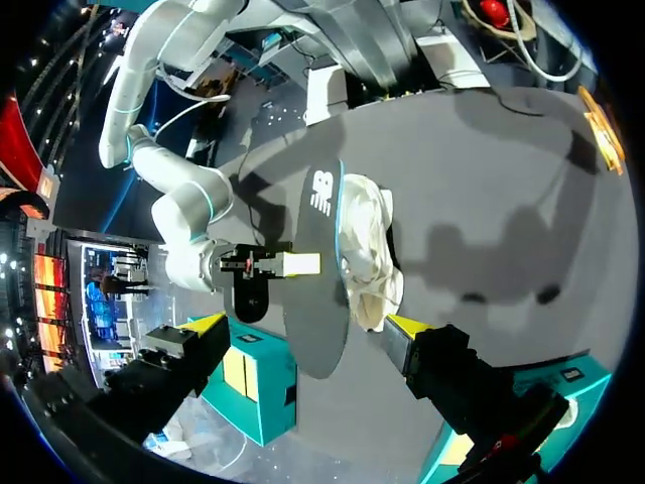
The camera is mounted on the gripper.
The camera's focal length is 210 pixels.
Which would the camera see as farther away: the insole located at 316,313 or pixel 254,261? Pixel 254,261
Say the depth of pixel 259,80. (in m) Roughly 2.228 m
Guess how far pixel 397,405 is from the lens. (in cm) Roughly 33.0 cm
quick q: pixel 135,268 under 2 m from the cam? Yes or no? No
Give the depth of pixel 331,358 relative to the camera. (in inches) Roughly 8.0 in
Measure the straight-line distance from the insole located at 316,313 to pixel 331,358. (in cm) Roughly 5.4 cm
